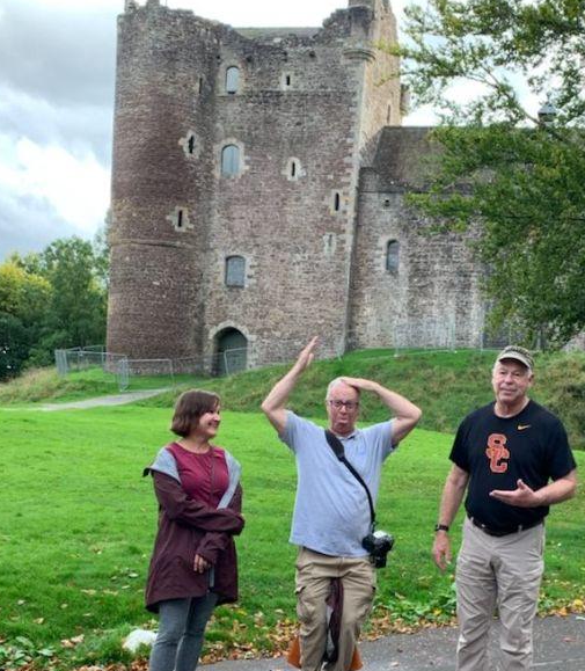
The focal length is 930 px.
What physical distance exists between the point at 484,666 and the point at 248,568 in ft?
13.8

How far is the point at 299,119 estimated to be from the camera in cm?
4219

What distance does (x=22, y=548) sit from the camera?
31.6ft

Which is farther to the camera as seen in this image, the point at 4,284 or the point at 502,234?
the point at 4,284

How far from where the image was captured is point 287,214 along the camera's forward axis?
4216 cm

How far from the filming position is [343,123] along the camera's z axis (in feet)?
136

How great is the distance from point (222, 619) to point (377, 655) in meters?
1.50

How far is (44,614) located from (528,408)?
466 centimetres

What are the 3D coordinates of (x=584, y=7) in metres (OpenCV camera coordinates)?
(4.69, -5.26, 15.00)

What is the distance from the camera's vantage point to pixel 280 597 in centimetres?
891

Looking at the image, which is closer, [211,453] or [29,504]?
[211,453]

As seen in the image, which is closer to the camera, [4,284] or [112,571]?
[112,571]

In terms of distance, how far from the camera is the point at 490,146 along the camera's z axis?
15670mm

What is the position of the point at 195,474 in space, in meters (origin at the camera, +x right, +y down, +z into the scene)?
(-0.61, 0.87, 5.78)

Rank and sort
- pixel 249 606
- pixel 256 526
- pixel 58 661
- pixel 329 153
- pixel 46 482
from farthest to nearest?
pixel 329 153 → pixel 46 482 → pixel 256 526 → pixel 249 606 → pixel 58 661

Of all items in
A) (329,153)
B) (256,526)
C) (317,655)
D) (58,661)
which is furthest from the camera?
(329,153)

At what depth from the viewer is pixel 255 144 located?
140 ft

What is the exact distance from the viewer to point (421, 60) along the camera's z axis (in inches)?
665

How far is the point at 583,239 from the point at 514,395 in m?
9.84

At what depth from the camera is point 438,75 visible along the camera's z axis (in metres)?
16.8

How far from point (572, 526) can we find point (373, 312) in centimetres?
2827

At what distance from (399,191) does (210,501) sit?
3692 cm

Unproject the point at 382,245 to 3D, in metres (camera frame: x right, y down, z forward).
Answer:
(4.04, -4.04, 41.56)
